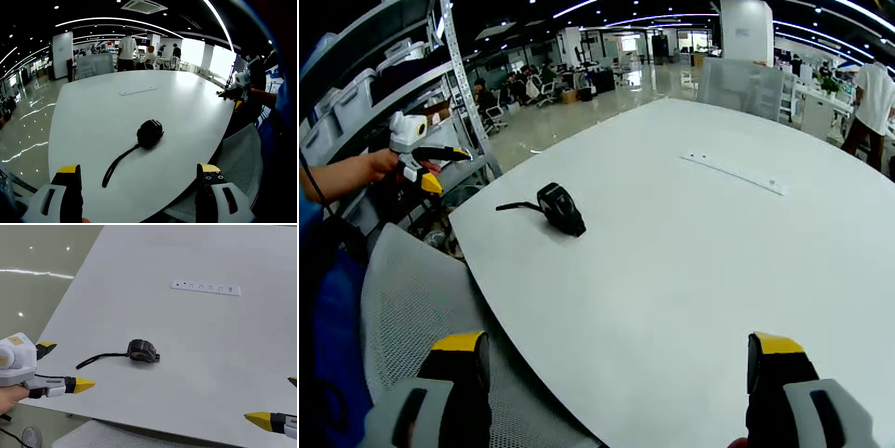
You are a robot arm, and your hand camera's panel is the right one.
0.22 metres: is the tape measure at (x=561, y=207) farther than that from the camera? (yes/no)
yes
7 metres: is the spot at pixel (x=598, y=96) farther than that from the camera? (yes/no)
no
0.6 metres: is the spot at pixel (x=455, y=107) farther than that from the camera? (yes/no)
yes
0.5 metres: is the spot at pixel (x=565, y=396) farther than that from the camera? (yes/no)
no
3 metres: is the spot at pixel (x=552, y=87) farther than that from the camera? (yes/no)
yes
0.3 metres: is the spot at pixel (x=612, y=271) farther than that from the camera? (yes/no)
yes
